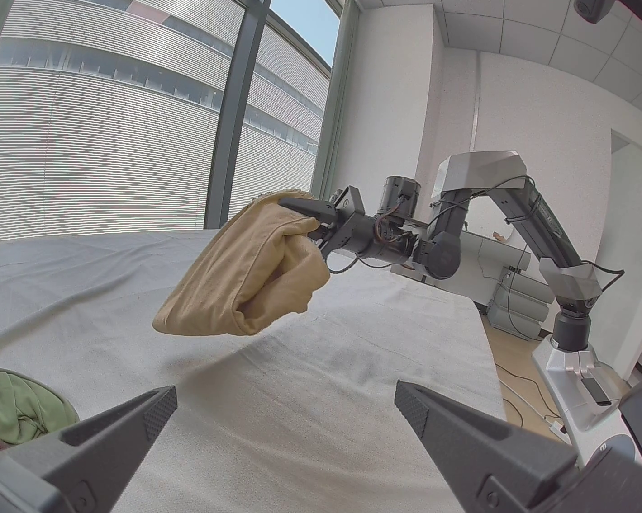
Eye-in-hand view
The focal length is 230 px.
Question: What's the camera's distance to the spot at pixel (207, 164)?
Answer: 1341 mm

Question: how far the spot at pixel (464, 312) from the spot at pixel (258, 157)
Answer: 1558 mm

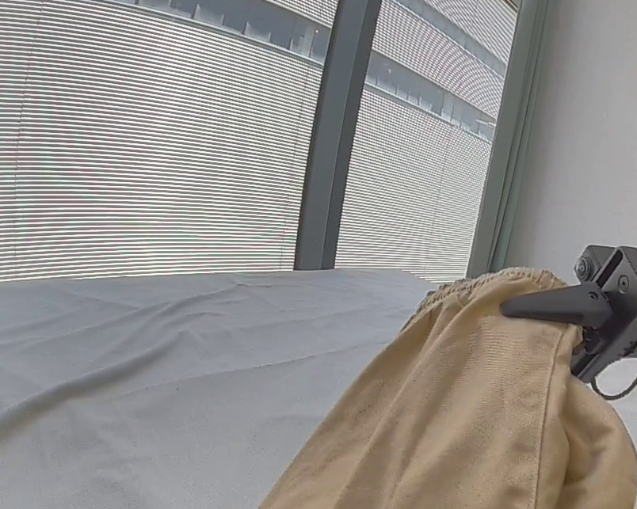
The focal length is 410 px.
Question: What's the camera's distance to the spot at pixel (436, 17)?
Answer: 1737 mm

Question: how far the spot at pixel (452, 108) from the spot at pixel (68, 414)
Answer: 1920 mm

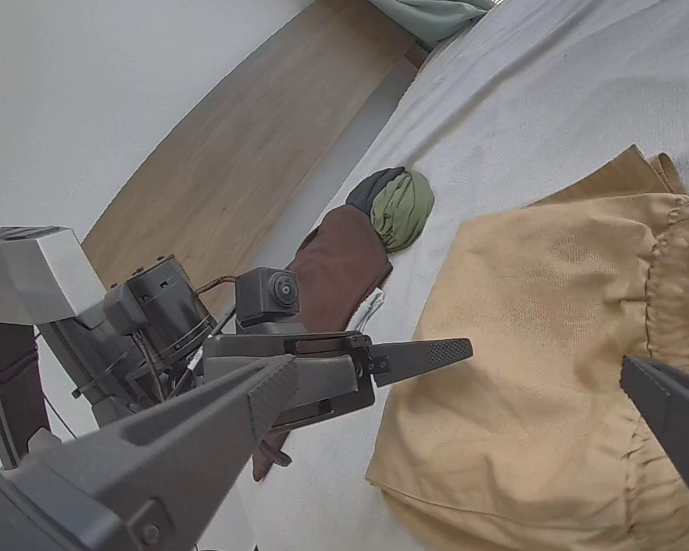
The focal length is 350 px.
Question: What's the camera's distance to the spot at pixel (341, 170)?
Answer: 1098 mm

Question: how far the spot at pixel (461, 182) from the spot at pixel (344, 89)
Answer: 841 mm

